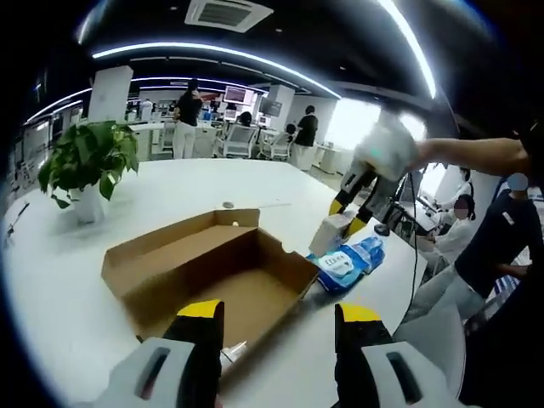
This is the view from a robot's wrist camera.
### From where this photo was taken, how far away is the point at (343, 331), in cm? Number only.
7.4

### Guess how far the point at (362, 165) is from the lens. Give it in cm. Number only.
25.9

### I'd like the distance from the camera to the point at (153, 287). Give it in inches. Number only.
7.8

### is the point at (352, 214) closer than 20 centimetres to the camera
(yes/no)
No

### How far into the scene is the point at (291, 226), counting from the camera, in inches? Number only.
22.7

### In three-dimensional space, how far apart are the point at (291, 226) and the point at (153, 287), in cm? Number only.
44.5

